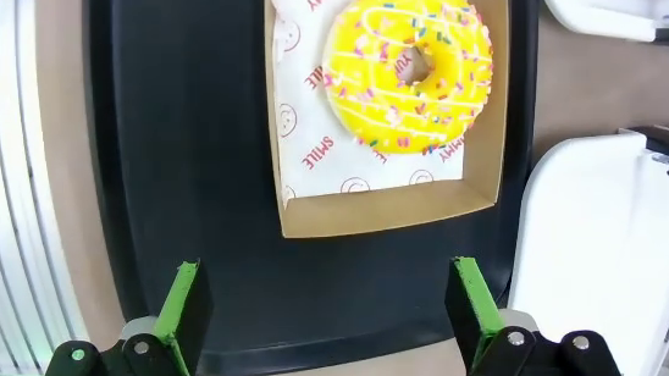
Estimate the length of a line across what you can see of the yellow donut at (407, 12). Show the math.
Physical size: about 8.8 cm
Edges: (322, 65), (491, 65)
Apparent size = 491 - 322 = 169 px
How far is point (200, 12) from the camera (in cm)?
21.7
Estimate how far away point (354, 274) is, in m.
0.27
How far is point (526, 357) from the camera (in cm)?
8.5
